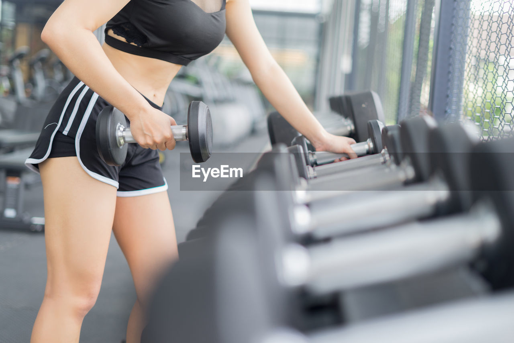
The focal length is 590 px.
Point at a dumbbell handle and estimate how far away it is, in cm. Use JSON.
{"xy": [400, 251], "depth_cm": 38.1}
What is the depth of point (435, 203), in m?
0.421
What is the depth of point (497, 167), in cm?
35.2
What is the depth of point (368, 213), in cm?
43.0
